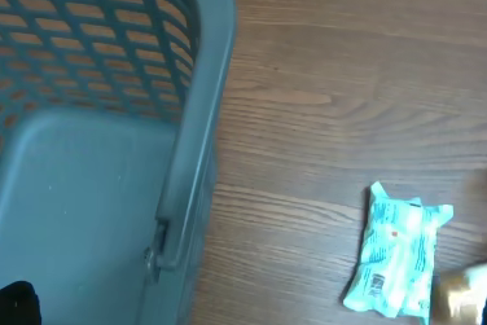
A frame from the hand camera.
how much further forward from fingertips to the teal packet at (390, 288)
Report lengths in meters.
around 0.233 m

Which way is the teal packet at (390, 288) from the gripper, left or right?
right

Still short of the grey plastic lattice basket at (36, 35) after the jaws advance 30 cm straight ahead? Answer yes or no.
no

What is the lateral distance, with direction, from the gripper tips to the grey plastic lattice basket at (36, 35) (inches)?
6.6 in to the left

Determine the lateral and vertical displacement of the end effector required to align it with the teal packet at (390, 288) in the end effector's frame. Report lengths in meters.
0.128 m to the right / 0.214 m down

